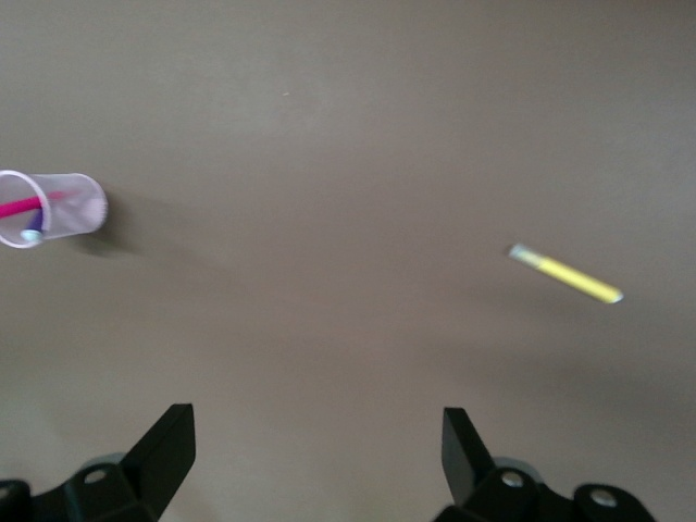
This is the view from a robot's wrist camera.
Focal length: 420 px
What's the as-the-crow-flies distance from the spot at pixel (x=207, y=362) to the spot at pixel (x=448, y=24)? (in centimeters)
My estimate is 52.7 cm.
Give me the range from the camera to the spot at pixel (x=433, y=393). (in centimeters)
Approximately 54.7 cm.
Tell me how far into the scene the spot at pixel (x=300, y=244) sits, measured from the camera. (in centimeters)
Maybe 53.7 cm.
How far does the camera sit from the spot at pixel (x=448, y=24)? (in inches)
It's roughly 18.1 in from the lens.
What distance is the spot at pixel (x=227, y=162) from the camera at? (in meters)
Around 0.532 m.
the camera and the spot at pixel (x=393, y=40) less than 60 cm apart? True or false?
True
